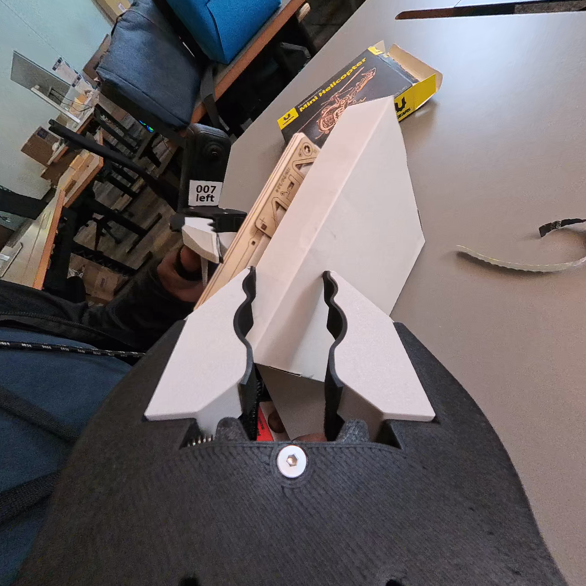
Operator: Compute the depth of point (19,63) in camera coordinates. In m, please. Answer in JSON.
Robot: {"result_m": 2.476}
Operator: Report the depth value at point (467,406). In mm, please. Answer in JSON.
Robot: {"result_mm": 66}
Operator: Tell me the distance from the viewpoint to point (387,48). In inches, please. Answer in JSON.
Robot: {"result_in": 18.0}
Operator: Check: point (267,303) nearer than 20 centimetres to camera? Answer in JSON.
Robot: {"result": true}
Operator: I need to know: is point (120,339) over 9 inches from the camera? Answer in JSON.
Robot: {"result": true}
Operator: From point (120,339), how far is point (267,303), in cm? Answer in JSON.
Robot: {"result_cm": 31.7}
